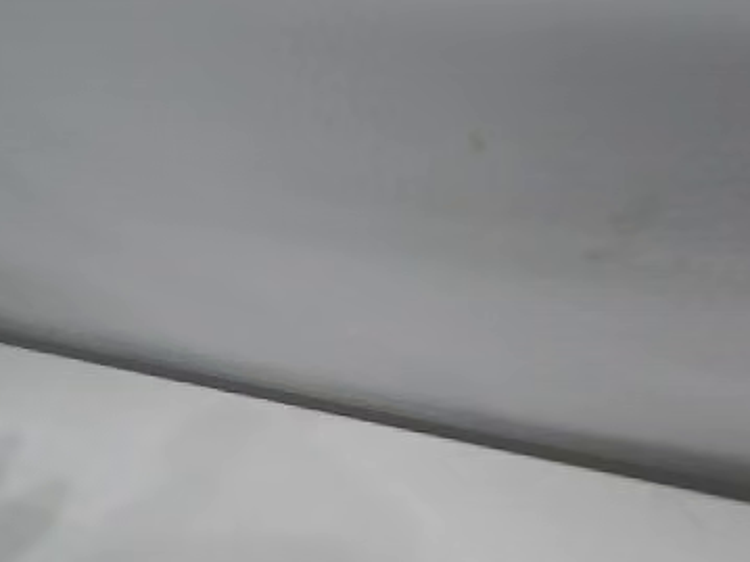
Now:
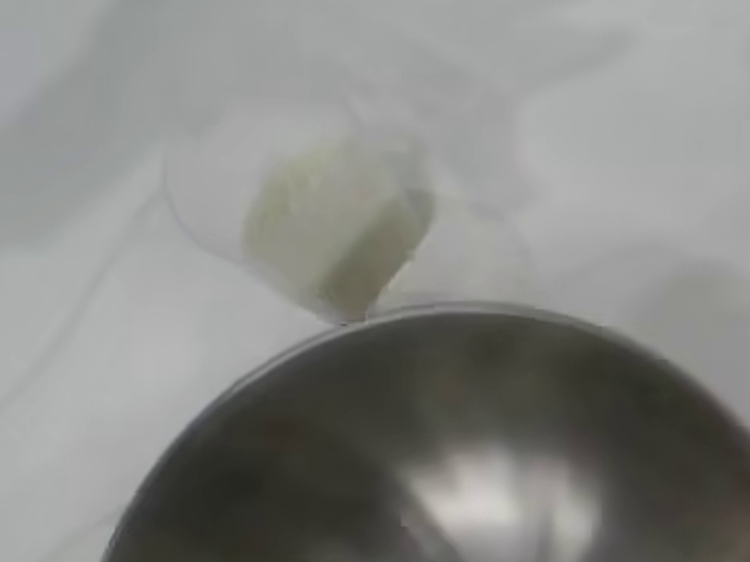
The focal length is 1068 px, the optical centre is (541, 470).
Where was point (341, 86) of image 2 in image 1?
out of view
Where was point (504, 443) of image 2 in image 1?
out of view
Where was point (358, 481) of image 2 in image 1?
out of view
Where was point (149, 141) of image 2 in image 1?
out of view
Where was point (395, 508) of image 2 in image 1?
out of view
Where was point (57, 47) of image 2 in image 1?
out of view
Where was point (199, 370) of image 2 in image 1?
out of view
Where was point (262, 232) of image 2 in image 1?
out of view
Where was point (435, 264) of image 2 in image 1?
out of view
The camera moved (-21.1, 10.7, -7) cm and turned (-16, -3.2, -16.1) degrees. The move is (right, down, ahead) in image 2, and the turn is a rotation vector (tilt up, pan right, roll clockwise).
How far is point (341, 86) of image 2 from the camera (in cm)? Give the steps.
Match in image 1: out of view, so can't triangulate
Depth ≈ 45.9 cm
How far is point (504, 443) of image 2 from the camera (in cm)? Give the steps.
Match in image 1: out of view, so can't triangulate
Depth ≈ 36.1 cm
